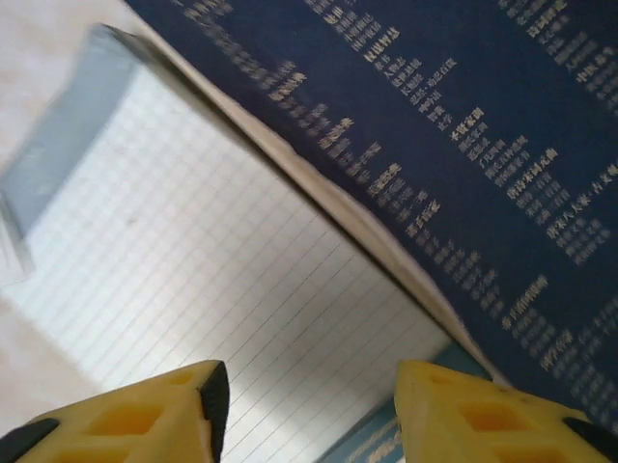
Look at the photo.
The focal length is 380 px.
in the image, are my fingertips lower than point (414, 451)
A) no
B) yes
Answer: A)
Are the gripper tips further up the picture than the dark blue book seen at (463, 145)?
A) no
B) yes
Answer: A)
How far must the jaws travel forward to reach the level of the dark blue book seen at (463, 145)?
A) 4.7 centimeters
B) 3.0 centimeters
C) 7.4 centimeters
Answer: B)
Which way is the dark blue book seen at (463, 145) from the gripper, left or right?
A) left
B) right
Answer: B)
